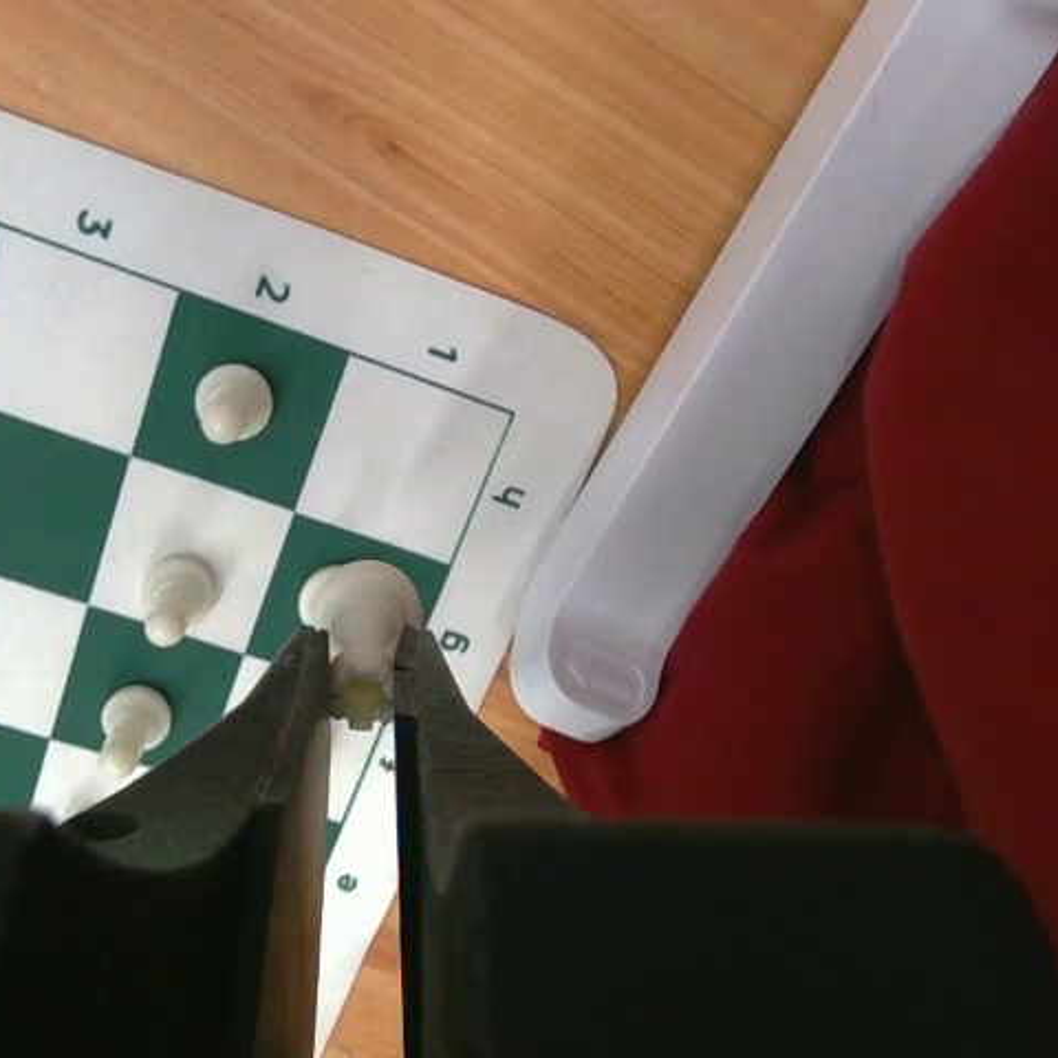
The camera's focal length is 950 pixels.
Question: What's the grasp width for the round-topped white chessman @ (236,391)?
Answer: 1.6 centimeters

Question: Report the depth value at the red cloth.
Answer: 13.0 centimeters

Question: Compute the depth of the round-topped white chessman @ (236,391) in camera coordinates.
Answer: 19.5 centimeters

